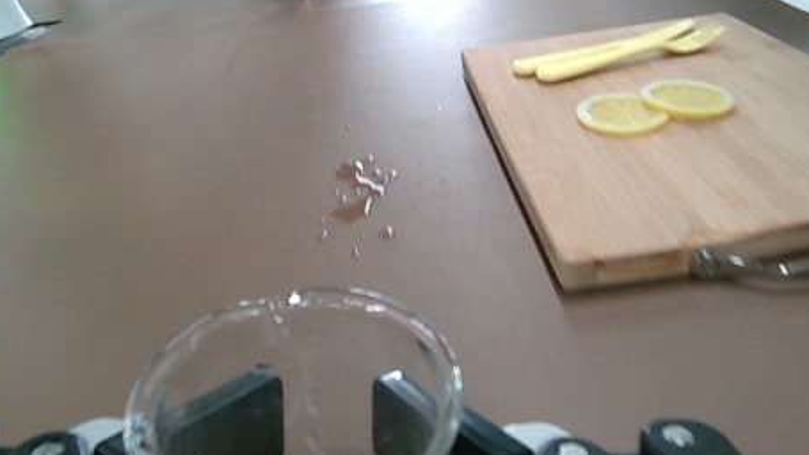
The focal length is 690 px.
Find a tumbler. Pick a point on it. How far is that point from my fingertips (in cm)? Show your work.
Where the fingertips would meet: at (337, 377), depth ≈ 16.4 cm
Tumbler: at (294, 418), depth ≈ 14.4 cm
Forward = object depth - fingertip depth = 14.4 - 16.4 = -2.0 cm
Right of the fingertips ≈ -0.8 cm
Down from the fingertips ≈ 0.1 cm
Total distance = √(forward² + right² + down²) = √((-2.0)² + (-0.8)² + 0.1²) = 2.2 cm
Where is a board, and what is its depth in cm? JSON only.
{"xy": [736, 151], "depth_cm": 38.6}
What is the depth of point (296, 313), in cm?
14.2
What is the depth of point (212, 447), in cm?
11.1
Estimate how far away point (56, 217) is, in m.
0.47
